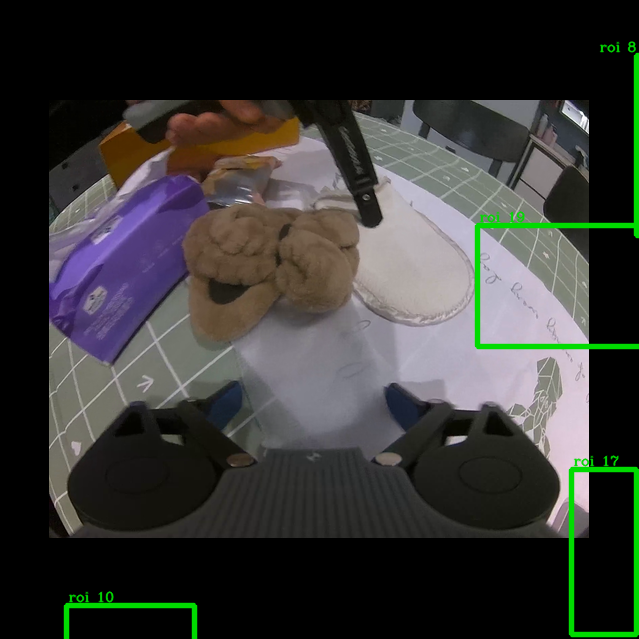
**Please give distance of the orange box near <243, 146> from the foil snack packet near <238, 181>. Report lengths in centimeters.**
15.1 cm

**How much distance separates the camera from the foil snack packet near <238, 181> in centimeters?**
21.6 cm

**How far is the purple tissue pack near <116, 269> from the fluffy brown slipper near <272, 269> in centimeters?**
11.2 cm

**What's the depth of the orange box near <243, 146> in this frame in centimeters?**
29.7 cm

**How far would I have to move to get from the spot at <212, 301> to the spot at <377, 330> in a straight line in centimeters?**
11.8 cm

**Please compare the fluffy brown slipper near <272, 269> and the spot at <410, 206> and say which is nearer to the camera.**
the fluffy brown slipper near <272, 269>

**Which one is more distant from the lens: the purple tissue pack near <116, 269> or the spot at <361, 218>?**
the spot at <361, 218>

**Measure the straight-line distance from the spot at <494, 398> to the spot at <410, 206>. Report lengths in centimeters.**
20.3 cm

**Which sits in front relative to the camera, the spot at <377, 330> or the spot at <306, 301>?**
the spot at <306, 301>

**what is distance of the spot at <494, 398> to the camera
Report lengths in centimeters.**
15.1 cm

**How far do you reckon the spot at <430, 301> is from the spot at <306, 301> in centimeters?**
10.8 cm

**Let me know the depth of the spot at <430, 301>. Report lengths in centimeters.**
18.9 cm

